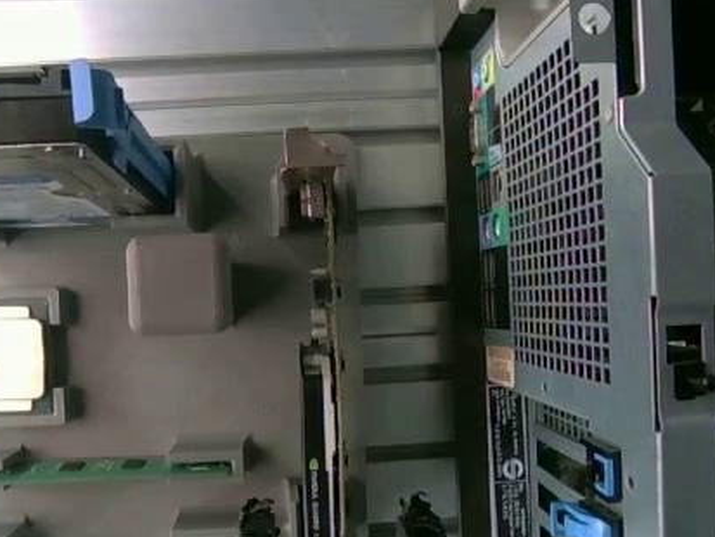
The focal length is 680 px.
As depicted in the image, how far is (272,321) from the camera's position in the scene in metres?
0.33

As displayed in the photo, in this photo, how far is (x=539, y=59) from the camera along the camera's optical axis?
0.26m

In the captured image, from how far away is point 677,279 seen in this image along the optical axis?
18.3cm

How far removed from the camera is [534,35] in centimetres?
26.5

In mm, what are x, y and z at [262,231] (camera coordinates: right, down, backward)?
(-47, -18, -336)

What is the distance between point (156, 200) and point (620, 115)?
174 mm

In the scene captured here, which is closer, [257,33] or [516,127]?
[516,127]

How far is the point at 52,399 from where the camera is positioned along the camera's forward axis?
0.31 metres

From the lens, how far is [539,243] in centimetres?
26.3

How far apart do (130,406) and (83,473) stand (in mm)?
40

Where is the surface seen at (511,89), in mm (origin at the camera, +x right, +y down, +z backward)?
(62, -72, -289)

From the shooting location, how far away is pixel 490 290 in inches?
12.59

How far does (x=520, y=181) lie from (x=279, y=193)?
10.0cm

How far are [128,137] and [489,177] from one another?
165mm

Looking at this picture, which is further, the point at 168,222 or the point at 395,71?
the point at 395,71

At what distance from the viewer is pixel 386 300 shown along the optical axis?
0.34 metres

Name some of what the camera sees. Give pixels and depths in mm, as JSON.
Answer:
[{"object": "grey parts tray", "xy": [101, 406], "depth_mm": 322}]

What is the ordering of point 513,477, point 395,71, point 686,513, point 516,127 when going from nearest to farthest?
point 686,513, point 516,127, point 513,477, point 395,71
